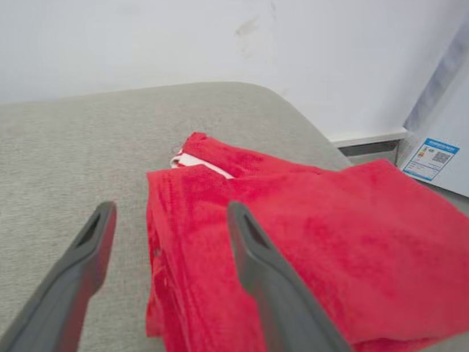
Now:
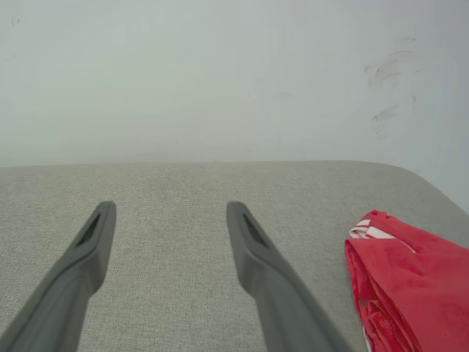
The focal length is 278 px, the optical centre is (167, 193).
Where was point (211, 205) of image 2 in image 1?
[9, 153]
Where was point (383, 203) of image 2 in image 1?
[221, 124]
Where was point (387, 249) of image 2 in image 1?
[187, 179]
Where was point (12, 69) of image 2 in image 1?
out of view
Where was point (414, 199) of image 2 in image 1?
[257, 116]
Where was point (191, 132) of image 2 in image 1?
[30, 66]
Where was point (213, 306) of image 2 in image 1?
out of view
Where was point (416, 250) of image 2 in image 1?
[234, 174]
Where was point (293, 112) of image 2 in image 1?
[147, 30]
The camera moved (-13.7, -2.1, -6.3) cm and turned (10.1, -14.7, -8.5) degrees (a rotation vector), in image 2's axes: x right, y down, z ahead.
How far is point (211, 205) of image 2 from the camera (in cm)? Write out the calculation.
In image 1: (9, 153)
Lens distortion: small
With the camera's turn undone = (9, 153) rotated by (-10.1, 14.7, 8.5) degrees = (98, 188)
Shift in x = 98 - 211 = -113 px
Pixels from centre = 98 - 167 = -69 px
Depth = (focal length · move right - pixels from centre · move ahead) / shift = (278 · (-13.7) - (-69) · (-6.3)) / (-113) = (-3808.6 - 434.7) / (-113) = -4243.3 / (-113) = 37.6 cm
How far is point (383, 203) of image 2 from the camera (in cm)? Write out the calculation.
In image 1: (221, 124)
Lens distortion: too large to triangulate
Depth ≈ 35.4 cm
